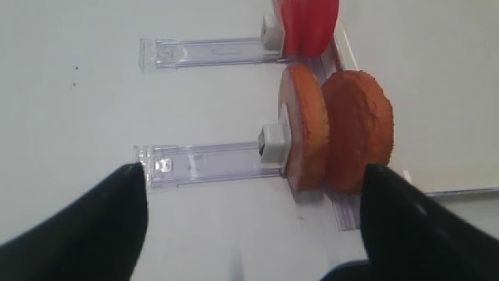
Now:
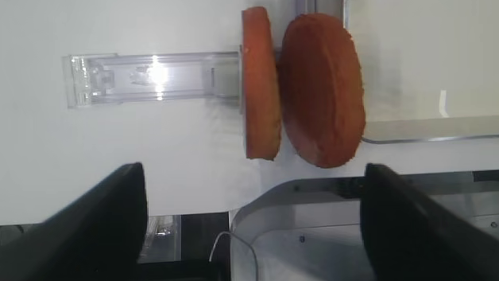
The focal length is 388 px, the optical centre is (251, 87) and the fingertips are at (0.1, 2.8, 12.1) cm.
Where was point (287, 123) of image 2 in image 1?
[327, 172]
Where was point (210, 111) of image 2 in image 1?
[257, 185]
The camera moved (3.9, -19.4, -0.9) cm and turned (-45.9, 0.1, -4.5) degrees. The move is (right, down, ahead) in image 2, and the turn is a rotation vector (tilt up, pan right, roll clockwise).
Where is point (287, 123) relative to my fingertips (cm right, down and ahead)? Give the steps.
Match in image 1: (327, 172)
Lens distortion: small
Without the rotation = (327, 172) rotated by (45.9, -0.1, 4.5) degrees = (345, -162)
Disparity in y = -162 - 123 = -285 px
Pixels from centre = -162 - 87 = -249 px
Depth = (focal length * move down - pixels from centre * move ahead) / disparity = (388 * (-19.4) - (-249) * (-0.9)) / (-285) = (-7527.2 - 224.1) / (-285) = -7751.3 / (-285) = 27.2 cm
Right of the camera = (x - centre x) * depth / focal length = (287 - 251) * 27.2 / 388 = 2.5 cm
Down from the camera = (y - centre y) * depth / focal length = (123 - 87) * 27.2 / 388 = 2.5 cm
From the fingertips = (right, down, depth) - fingertips = (2.5, 2.5, 27.2) - (0.1, 2.8, 12.1) = (2.4, -0.3, 15.1) cm
Would the fingertips close on that exact spot? no
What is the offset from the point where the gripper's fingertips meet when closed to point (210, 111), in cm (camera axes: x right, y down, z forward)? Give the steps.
Match in image 1: (257, 185)
Lens distortion: small
Without the rotation = (257, 185) rotated by (45.9, -0.1, 4.5) degrees = (262, -152)
Disparity in y = -152 - 111 = -263 px
Pixels from centre = -152 - 87 = -239 px
Depth = (focal length * move down - pixels from centre * move ahead) / disparity = (388 * (-19.4) - (-239) * (-0.9)) / (-263) = (-7527.2 - 215.1) / (-263) = -7742.3 / (-263) = 29.4 cm
Right of the camera = (x - centre x) * depth / focal length = (210 - 251) * 29.4 / 388 = -3.1 cm
Down from the camera = (y - centre y) * depth / focal length = (111 - 87) * 29.4 / 388 = 1.8 cm
From the fingertips = (right, down, depth) - fingertips = (-3.1, 1.8, 29.4) - (0.1, 2.8, 12.1) = (-3.2, -1.0, 17.3) cm
Would the fingertips close on that exact spot? no
